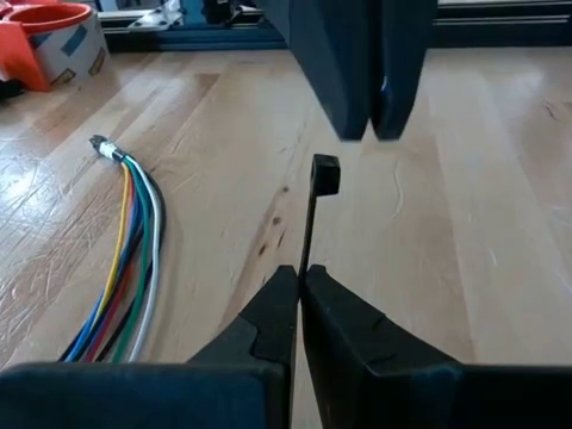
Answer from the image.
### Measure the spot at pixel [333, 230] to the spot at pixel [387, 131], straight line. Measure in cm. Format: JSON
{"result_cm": 12.3}

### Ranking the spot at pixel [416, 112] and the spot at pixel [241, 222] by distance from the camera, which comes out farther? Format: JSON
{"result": "spot at pixel [416, 112]"}

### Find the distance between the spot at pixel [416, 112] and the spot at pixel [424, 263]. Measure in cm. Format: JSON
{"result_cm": 14.7}

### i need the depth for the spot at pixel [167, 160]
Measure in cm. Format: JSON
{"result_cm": 25.6}

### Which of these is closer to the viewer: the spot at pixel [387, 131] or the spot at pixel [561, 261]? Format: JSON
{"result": "spot at pixel [387, 131]"}

